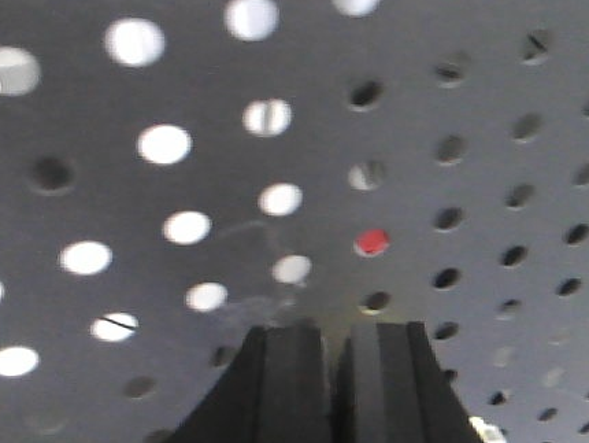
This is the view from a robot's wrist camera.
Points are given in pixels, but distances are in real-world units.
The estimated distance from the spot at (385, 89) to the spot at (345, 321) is 0.05 metres.
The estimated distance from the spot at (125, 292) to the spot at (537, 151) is 0.08 metres.
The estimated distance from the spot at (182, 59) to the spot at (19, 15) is 0.02 metres.
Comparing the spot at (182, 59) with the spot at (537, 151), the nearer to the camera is the spot at (182, 59).
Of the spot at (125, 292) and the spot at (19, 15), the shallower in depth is the spot at (19, 15).
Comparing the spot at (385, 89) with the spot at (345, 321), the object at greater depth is the spot at (345, 321).
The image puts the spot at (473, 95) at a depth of 0.12 metres.
